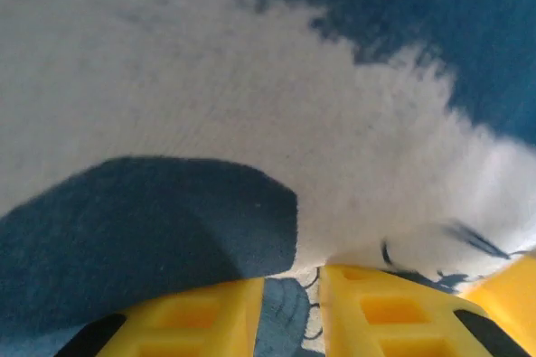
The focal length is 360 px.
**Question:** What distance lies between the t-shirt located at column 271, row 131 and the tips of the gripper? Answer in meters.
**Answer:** 0.05 m

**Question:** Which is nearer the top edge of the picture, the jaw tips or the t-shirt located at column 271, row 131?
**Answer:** the t-shirt located at column 271, row 131

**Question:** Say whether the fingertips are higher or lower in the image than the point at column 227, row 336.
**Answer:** higher

